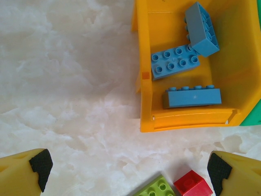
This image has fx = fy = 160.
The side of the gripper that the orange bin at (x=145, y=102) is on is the right.
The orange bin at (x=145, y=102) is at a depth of 152 millimetres.
